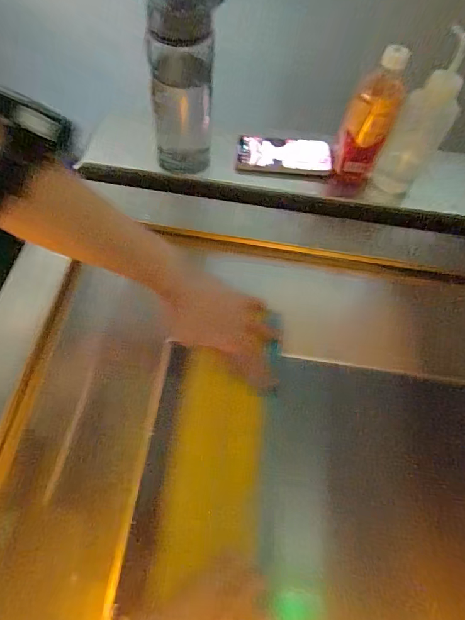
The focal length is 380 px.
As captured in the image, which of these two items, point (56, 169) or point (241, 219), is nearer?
point (56, 169)

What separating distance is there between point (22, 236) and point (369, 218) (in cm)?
50.9

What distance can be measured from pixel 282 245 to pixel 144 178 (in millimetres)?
259

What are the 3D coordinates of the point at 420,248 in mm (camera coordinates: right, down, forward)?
(300, -98, 616)

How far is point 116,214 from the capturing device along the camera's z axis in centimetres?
40.3

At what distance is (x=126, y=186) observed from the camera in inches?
24.88

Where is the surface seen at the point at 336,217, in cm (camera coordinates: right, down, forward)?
(17.0, -15.3, 62.8)

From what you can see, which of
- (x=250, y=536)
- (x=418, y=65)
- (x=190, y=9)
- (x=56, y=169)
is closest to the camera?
(x=56, y=169)

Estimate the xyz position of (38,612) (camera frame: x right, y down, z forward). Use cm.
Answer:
(-30.4, 47.0, 58.3)

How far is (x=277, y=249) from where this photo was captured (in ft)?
2.010

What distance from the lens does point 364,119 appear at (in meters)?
0.568

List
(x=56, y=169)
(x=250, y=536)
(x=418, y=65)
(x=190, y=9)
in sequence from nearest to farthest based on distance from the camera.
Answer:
1. (x=56, y=169)
2. (x=190, y=9)
3. (x=418, y=65)
4. (x=250, y=536)

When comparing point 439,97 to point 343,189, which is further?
point 343,189

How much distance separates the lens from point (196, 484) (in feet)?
2.046

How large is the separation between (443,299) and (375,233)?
0.497 ft

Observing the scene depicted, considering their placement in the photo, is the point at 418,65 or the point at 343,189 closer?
the point at 418,65

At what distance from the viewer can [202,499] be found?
0.616m

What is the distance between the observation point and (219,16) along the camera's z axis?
0.576 metres

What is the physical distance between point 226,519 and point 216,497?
3.5cm

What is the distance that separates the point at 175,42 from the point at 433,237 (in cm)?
47.7

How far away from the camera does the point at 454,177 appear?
24.68 inches

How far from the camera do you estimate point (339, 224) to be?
0.625 m

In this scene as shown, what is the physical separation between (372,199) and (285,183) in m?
0.146
